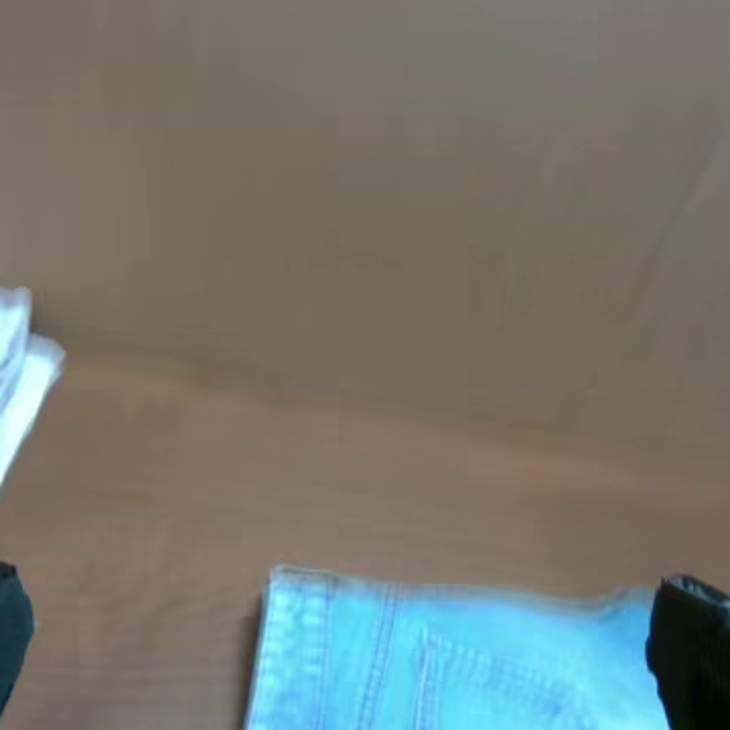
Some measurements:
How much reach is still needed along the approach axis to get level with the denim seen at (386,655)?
21.5 cm along the approach axis.
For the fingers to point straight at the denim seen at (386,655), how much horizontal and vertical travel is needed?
Go 2.8 cm to the right and 26.6 cm down.
